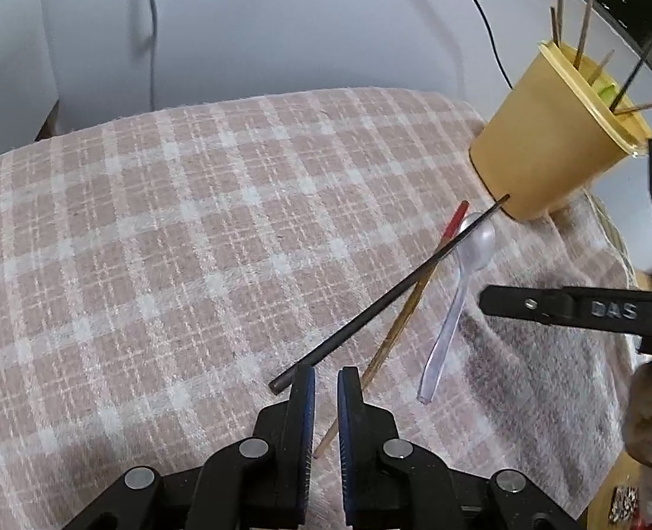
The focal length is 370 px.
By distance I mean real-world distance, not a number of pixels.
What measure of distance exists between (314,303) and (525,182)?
0.680ft

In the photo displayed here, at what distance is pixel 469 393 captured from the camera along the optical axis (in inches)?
8.75

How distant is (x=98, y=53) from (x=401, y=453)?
1.542 feet

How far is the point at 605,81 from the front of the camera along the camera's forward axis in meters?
0.25

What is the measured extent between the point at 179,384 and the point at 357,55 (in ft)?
1.21

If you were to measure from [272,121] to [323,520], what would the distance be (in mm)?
263

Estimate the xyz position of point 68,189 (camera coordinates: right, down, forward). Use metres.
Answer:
(-0.159, -0.049, 0.183)

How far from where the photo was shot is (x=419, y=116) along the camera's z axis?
0.32 meters

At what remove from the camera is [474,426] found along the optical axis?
0.21m

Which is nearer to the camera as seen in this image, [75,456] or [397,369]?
[75,456]

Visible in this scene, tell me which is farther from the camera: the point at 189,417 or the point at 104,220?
the point at 104,220

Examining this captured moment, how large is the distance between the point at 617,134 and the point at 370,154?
192 mm

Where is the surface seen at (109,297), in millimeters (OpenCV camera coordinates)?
(-116, 16, 172)

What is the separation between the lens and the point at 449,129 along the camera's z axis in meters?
0.33

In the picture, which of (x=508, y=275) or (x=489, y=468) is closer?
(x=489, y=468)

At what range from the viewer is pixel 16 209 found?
165mm

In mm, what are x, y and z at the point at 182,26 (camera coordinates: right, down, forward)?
(-151, -256, 308)

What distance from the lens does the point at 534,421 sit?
0.755 ft

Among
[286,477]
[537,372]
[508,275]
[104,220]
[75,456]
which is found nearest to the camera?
[286,477]

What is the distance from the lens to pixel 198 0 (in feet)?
0.93

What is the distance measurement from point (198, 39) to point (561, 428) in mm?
514

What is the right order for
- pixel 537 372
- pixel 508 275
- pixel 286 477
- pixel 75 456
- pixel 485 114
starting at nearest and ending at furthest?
pixel 286 477
pixel 75 456
pixel 537 372
pixel 508 275
pixel 485 114

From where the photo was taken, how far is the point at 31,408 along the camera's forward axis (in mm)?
133
